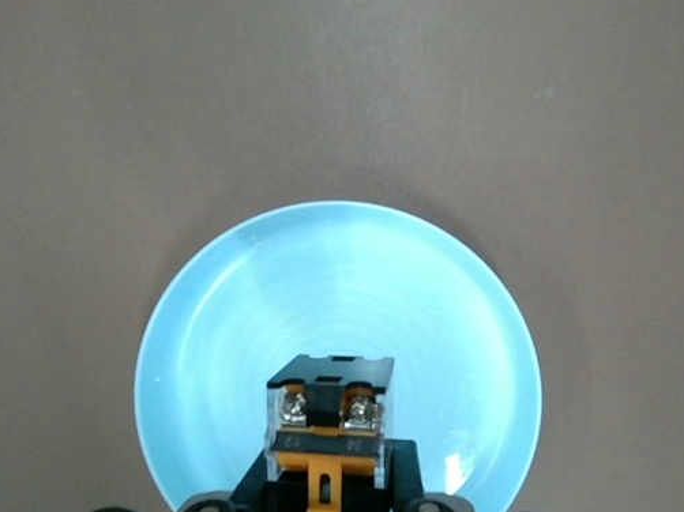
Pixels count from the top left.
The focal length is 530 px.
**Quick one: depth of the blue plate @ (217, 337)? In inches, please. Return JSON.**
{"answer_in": 10.0}

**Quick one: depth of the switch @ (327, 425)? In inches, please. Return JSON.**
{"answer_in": 5.1}

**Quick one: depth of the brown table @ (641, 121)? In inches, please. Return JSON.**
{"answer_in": 9.6}

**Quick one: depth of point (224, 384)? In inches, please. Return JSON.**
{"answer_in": 10.1}

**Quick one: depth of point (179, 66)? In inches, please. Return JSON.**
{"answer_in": 10.0}

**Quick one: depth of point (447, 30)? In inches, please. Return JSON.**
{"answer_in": 9.7}

